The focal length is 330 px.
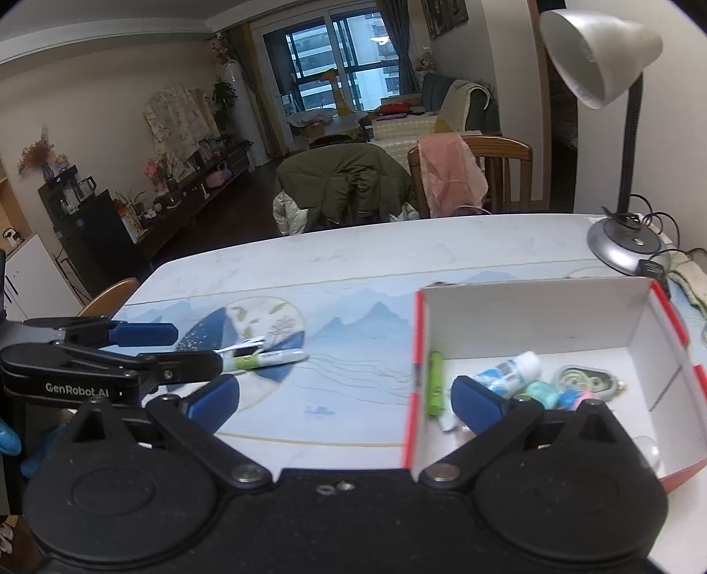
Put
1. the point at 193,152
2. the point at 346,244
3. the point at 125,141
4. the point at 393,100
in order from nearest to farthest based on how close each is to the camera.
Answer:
the point at 346,244
the point at 125,141
the point at 193,152
the point at 393,100

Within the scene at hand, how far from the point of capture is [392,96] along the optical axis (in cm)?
399.6

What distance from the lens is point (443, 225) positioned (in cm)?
61.5

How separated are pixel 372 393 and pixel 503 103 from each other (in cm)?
199.1

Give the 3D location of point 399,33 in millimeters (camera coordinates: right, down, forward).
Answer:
(716, -3700, 3363)

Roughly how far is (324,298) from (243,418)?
0.229 meters

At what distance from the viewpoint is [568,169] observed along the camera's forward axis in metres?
2.422

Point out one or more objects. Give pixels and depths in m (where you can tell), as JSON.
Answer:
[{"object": "green marker", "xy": [435, 382], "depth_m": 0.336}, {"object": "small white bottle", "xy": [508, 369], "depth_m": 0.306}, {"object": "green coat", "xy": [349, 186], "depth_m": 1.274}, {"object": "black adapter", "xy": [654, 267]}, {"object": "silver desk lamp", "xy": [619, 88]}]

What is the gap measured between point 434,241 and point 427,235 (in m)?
0.029

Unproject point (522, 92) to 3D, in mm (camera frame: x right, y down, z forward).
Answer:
(1059, -1273, 1483)

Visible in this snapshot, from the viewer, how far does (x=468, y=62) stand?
192.0cm

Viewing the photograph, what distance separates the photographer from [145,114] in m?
2.594

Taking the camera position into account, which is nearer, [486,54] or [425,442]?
[425,442]

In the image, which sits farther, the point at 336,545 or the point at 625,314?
the point at 625,314

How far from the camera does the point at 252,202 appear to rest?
3.366 meters

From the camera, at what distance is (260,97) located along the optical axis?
13.558ft

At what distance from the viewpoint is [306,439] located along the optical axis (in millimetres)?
339

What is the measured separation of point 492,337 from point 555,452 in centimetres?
30.7
